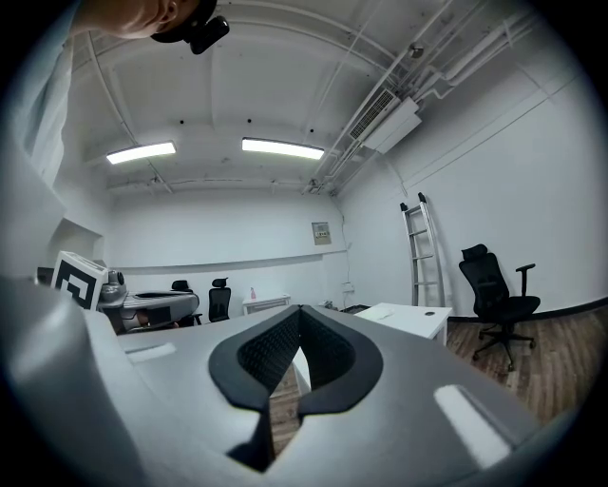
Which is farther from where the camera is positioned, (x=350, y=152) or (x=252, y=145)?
(x=350, y=152)

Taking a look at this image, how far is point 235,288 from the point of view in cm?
229.7

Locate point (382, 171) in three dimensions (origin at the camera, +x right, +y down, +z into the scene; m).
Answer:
(1.338, -1.144, 2.133)

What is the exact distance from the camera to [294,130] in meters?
1.905

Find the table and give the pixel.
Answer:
(408,320)

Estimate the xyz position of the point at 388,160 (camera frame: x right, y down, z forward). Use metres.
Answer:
(1.381, -1.289, 1.978)

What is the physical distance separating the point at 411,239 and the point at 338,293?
5.930 feet

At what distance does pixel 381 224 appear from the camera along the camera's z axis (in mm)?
2280

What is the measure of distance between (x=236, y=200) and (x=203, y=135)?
1285 mm

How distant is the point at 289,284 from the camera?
8.604 feet

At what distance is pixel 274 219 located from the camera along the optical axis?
275.9cm

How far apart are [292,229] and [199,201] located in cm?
192.3

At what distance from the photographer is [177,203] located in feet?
7.106

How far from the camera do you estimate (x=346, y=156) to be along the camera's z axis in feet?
7.368

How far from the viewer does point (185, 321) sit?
1.640 metres

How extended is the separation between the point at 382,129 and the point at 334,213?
201.8 centimetres

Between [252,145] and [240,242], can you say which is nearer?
[252,145]

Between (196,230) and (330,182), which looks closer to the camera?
(196,230)
